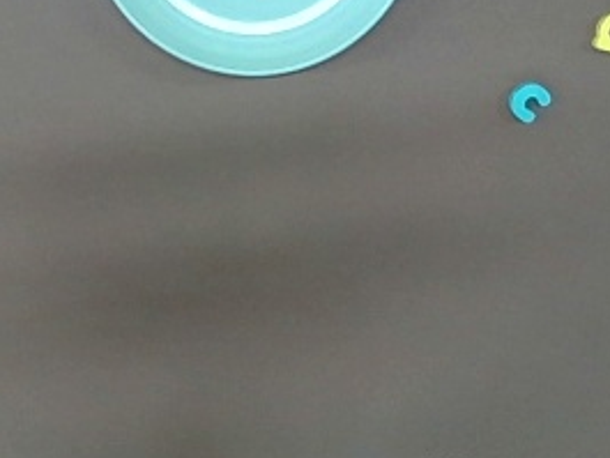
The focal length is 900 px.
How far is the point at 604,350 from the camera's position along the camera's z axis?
2.103ft

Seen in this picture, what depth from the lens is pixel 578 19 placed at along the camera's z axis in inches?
22.17

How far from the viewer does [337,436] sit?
2.122ft

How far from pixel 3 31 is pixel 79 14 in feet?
0.160

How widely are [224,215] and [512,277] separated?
0.198m

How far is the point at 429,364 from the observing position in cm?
63.4

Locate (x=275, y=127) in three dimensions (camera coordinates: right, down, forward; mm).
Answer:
(-20, -65, 569)

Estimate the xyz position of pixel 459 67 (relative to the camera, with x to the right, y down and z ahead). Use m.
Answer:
(0.096, -0.102, 0.567)

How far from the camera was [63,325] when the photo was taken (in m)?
0.602

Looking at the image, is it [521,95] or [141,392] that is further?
[141,392]

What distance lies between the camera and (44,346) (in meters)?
0.606

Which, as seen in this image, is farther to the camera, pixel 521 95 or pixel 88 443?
pixel 88 443

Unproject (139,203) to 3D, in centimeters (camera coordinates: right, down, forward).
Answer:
(-10.9, -1.7, 57.8)

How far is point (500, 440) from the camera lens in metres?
0.658

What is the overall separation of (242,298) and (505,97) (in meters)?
0.215

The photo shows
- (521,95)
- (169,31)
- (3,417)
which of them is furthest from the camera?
(3,417)

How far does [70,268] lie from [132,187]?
0.071m

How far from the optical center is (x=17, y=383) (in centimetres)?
61.3

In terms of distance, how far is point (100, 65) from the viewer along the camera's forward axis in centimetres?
54.6

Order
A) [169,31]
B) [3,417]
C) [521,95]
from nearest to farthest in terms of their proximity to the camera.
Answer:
[169,31]
[521,95]
[3,417]

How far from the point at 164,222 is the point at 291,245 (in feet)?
0.279

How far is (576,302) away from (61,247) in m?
0.349

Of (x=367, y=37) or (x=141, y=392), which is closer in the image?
(x=367, y=37)
